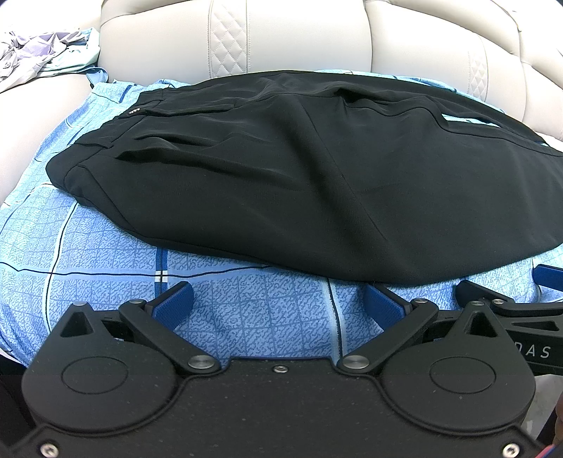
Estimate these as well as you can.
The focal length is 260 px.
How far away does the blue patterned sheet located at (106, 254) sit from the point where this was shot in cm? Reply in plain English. Relative to the camera, the blue patterned sheet located at (106, 254) sits at a depth of 17.9 cm.
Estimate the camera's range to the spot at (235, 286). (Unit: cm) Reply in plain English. The spot at (235, 286) lies at roughly 16.8 cm from the camera.
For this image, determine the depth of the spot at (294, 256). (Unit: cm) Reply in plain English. Seen from the camera, the spot at (294, 256) lies at a depth of 17.0 cm.
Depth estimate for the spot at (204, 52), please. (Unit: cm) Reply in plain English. The depth at the spot at (204, 52) is 47.6 cm.
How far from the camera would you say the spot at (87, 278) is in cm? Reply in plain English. From where the picture was taken, the spot at (87, 278) is about 16.4 cm away.
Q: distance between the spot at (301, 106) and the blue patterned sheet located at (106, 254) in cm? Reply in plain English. The Euclidean distance from the spot at (301, 106) to the blue patterned sheet located at (106, 254) measures 23.9 cm.
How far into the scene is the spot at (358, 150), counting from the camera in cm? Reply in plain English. Measured from the camera, the spot at (358, 150) is 24.0 cm away.
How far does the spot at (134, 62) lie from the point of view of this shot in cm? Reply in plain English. The spot at (134, 62) is at a depth of 47.3 cm.
